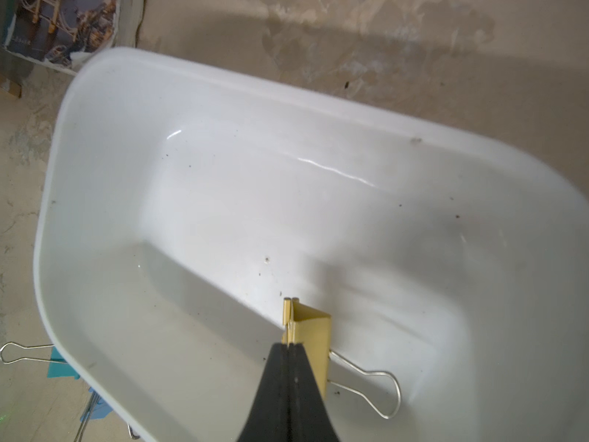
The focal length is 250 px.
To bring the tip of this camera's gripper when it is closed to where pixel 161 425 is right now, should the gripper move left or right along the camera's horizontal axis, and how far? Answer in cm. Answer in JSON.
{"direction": "left", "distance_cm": 6.5}

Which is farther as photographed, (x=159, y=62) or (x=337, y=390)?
(x=337, y=390)

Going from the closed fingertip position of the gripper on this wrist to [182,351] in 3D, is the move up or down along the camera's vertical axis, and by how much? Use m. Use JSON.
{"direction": "down", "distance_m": 0.034}

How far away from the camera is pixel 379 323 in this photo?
5.68 inches

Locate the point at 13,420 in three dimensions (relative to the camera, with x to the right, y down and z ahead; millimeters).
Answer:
(-338, 223, 290)

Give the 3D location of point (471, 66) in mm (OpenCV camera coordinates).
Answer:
(90, -73, 128)

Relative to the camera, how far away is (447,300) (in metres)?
0.132

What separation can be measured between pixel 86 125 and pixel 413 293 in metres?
0.210

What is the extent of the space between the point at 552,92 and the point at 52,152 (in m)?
0.264

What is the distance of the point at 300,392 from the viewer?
70 millimetres

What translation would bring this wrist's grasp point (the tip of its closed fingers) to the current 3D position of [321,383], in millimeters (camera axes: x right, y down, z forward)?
(16, 28, 33)

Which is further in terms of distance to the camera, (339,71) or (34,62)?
(34,62)

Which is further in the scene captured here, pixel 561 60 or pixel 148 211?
pixel 148 211

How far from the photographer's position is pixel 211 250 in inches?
7.12

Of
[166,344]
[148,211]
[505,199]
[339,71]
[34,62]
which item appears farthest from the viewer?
[34,62]

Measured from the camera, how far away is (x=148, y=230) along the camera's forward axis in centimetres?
19.9

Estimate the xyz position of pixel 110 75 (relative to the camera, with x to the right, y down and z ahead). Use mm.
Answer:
(-100, -74, 131)

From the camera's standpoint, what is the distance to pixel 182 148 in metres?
0.186

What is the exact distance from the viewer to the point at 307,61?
15.6cm

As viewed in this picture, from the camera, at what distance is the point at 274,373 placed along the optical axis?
3.06 inches

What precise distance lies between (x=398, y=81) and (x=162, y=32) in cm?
18.5

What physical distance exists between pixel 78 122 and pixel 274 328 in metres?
0.167

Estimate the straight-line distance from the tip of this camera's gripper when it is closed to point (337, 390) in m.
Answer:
0.079

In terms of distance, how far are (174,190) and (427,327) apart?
189 mm

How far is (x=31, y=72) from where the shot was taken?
0.849 ft

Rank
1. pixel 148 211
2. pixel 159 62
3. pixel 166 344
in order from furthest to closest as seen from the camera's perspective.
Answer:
pixel 148 211 → pixel 166 344 → pixel 159 62

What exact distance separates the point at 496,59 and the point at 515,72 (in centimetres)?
1.0
